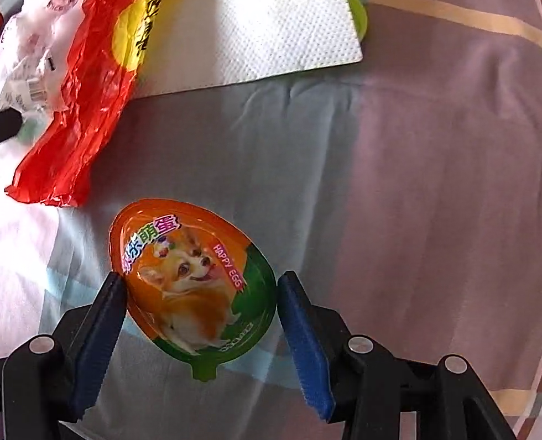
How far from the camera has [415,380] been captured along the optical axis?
0.241 ft

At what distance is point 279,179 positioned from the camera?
16.0 centimetres

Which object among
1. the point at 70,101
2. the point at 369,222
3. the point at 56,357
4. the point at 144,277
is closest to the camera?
the point at 56,357

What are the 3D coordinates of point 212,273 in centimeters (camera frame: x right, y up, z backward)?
(-1.8, -1.7, -10.5)

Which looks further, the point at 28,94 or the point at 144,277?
the point at 28,94

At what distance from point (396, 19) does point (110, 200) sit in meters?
0.194

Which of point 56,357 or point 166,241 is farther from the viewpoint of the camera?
point 166,241

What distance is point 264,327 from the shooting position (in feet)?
0.375

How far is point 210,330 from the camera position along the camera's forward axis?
0.103 metres

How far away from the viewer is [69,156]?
0.163 metres

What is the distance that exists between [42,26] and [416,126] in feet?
0.825

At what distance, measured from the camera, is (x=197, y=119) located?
17.0 cm

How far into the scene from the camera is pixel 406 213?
0.149 metres

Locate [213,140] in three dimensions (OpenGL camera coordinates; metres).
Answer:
(-0.029, 0.040, -0.167)

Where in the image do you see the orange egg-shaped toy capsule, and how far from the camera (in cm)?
[194,282], 10.3 cm

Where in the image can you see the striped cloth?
(456, 182)

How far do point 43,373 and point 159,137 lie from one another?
140mm

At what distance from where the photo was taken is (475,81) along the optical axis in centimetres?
15.0

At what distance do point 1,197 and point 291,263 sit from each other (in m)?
0.203
